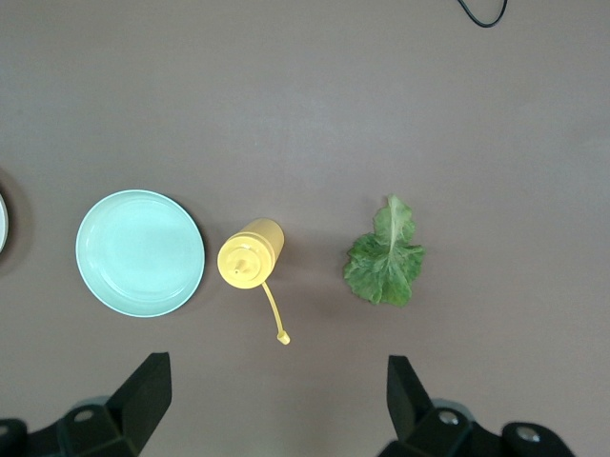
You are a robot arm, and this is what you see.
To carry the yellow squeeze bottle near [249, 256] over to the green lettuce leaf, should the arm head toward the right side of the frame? Yes.
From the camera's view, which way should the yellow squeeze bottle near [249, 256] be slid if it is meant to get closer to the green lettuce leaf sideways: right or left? Right.
